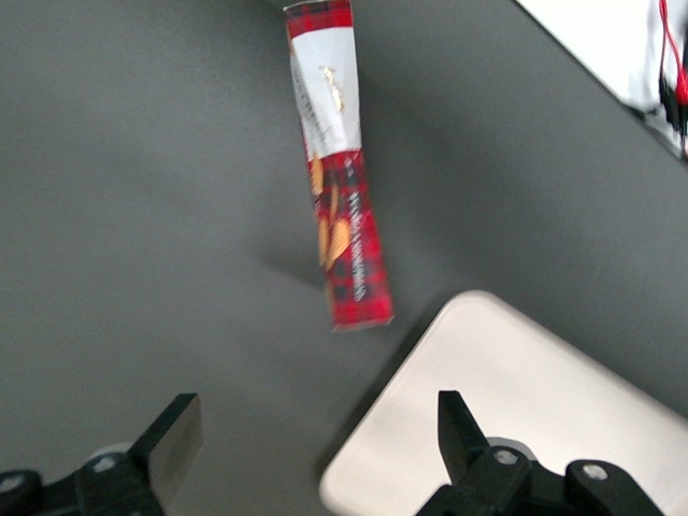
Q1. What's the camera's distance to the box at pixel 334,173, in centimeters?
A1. 28

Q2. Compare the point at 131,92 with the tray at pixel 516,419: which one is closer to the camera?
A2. point at 131,92

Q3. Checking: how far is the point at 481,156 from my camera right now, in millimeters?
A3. 378

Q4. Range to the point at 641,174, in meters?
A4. 0.39

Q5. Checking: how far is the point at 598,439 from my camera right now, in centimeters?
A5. 44

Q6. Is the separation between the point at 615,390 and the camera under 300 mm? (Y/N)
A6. N

